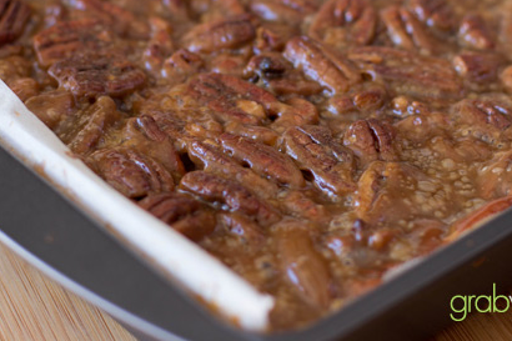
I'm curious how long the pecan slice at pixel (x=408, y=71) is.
3.8 cm
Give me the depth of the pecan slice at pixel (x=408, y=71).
43.3 cm
